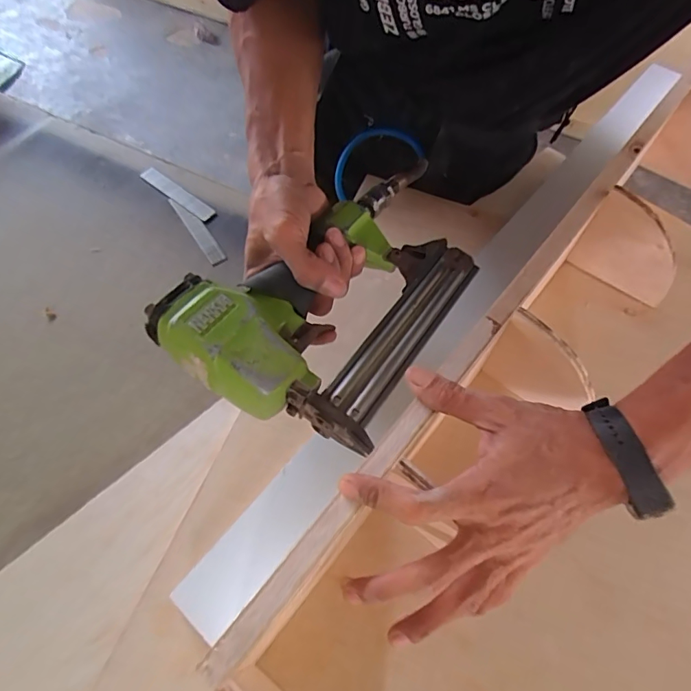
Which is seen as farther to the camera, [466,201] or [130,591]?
[466,201]

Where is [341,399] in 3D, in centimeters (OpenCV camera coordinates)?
(-0.3, 3.7, 31.5)

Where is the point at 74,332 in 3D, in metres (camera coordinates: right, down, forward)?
(-0.273, -0.013, 0.466)

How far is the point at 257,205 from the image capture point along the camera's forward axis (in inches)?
14.10

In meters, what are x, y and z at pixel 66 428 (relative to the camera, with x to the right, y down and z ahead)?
(-0.249, 0.075, 0.414)

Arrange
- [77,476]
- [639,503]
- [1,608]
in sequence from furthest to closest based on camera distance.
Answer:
[77,476], [1,608], [639,503]

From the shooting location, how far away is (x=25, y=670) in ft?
1.03

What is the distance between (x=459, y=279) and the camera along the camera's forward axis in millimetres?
393

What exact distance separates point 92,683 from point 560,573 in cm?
33.5

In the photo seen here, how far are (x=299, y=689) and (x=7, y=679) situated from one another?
0.643 feet

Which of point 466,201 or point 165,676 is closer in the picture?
point 165,676

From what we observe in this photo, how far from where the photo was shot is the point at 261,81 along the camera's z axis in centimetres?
39.4

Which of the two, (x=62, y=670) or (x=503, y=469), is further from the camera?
(x=62, y=670)

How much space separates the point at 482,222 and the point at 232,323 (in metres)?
0.35

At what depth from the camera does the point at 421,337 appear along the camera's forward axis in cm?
35.6

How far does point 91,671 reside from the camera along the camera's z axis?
0.31 meters

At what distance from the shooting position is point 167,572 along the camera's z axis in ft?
1.11

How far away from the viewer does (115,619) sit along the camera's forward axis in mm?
324

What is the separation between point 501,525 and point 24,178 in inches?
25.69

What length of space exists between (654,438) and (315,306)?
24.0 centimetres

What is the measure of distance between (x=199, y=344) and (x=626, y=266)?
16.41 inches

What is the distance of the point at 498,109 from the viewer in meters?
0.40

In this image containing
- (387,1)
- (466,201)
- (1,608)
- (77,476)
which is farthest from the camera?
(466,201)
